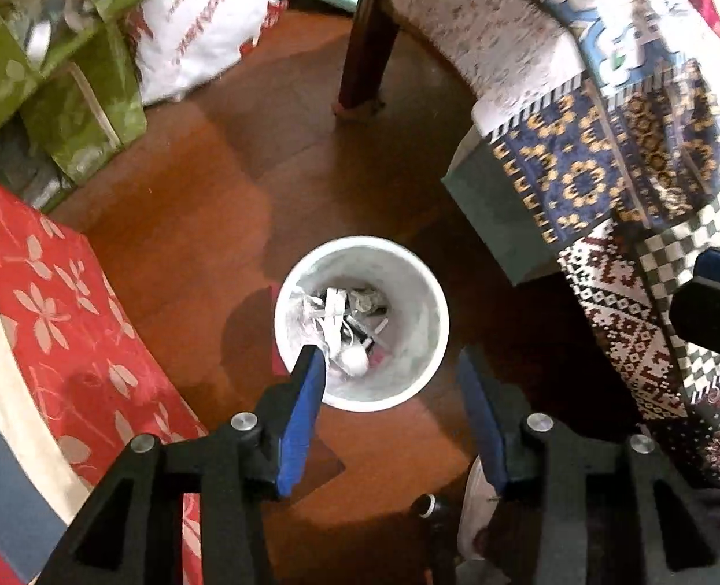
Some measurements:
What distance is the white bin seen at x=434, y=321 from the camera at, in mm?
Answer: About 392 millimeters.
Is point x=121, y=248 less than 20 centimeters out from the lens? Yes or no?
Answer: No
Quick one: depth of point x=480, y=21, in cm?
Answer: About 23.5 centimeters from the camera.
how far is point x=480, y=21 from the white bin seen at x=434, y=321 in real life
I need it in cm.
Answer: Looks like 31.6 centimeters.
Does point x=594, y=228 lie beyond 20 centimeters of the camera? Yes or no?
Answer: Yes
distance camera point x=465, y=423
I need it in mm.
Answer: Looks like 560 millimeters.
